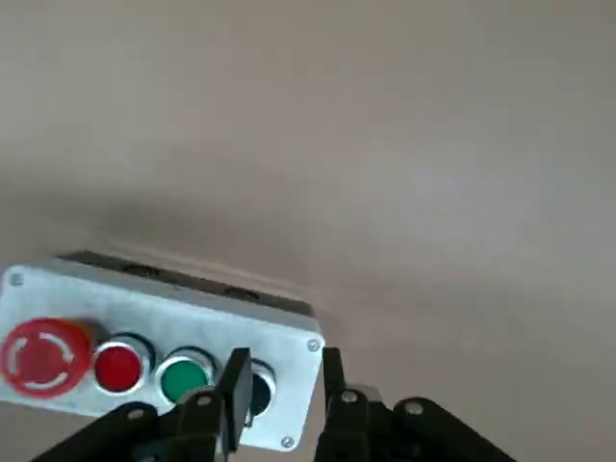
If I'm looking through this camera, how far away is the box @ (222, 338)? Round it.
0.20 m.
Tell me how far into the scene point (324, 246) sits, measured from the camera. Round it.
0.27 m.
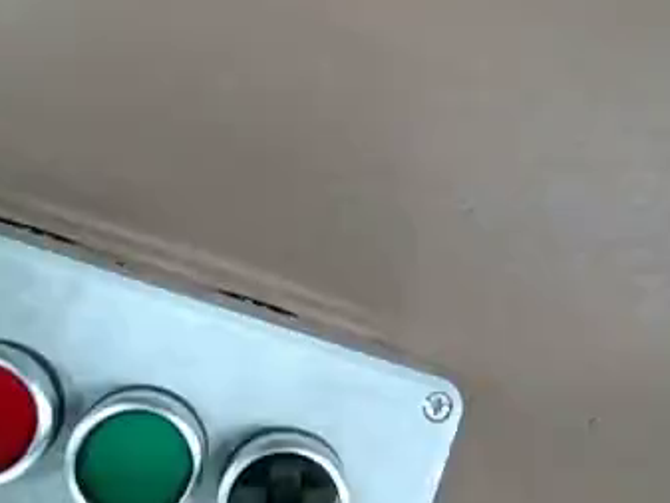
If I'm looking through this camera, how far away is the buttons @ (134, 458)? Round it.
0.16 m.
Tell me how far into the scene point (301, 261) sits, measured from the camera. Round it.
0.24 m.
